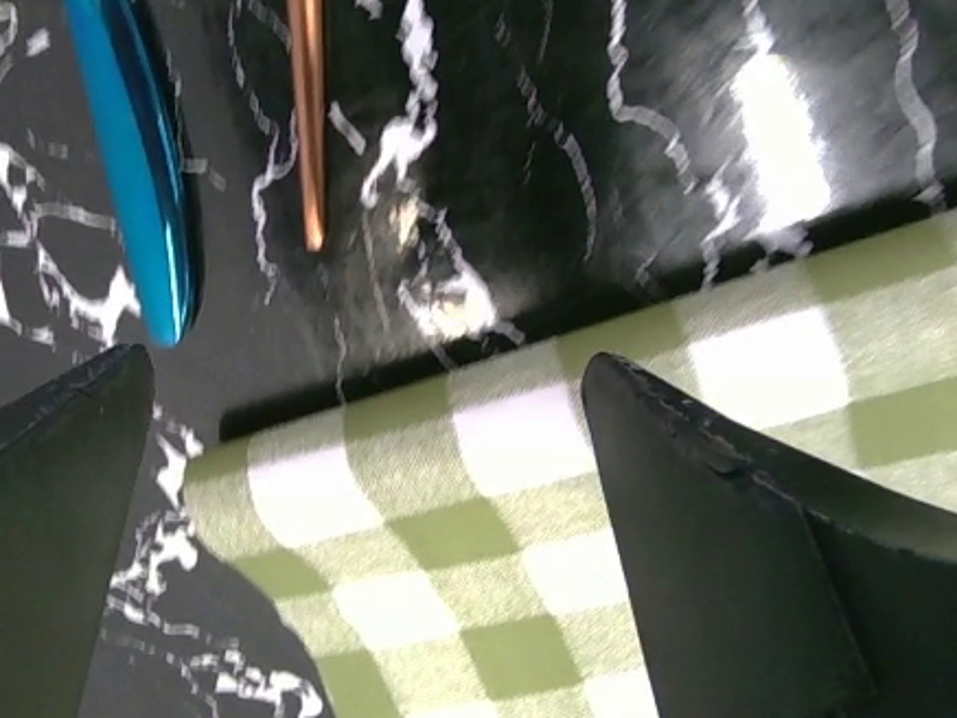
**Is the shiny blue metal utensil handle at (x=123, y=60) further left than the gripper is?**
yep

